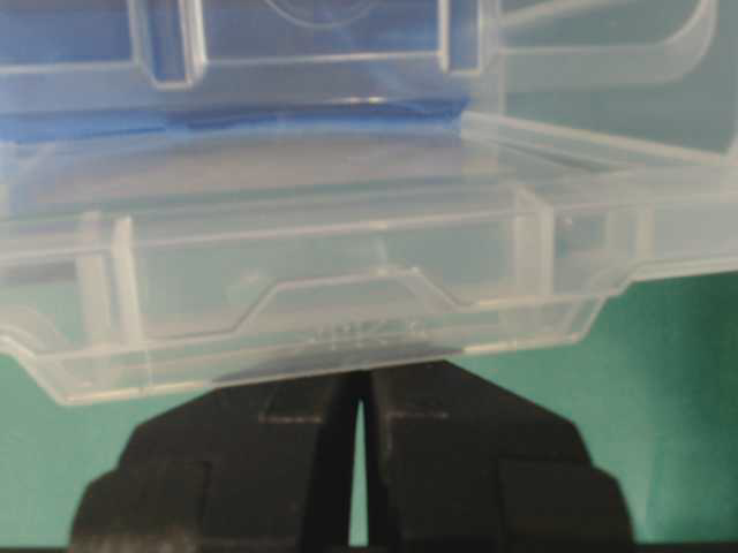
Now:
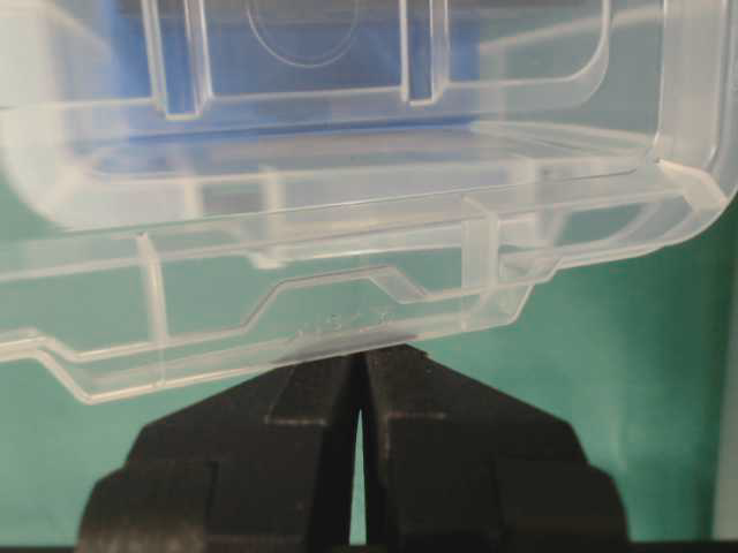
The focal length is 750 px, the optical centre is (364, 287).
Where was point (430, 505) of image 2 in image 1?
on the gripper
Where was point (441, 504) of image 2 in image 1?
on the gripper
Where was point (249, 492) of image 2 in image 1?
on the gripper
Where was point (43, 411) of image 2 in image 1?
out of view
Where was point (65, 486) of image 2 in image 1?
out of view
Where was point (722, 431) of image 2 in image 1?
out of view
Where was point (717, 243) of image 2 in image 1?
out of view
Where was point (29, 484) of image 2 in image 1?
out of view
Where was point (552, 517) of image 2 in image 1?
on the gripper
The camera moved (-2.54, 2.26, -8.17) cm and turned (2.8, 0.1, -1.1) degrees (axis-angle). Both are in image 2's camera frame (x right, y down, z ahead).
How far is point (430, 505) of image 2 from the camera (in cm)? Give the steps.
Same point in image 1: it moves with the camera, so can't triangulate
Depth ≈ 7.6 cm
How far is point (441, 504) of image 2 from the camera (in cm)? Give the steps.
Same point in image 1: it moves with the camera, so can't triangulate
Depth ≈ 7.7 cm
